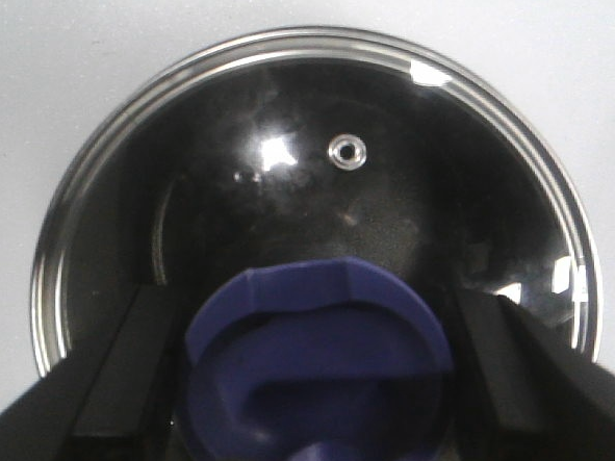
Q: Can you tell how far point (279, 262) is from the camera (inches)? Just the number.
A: 9.7
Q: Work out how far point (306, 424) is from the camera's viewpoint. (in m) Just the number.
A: 0.103
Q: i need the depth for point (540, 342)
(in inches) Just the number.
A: 3.6
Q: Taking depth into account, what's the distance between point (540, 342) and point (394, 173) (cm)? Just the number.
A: 15.0
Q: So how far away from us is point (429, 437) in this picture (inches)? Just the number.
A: 4.0
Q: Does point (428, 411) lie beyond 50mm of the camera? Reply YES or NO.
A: YES
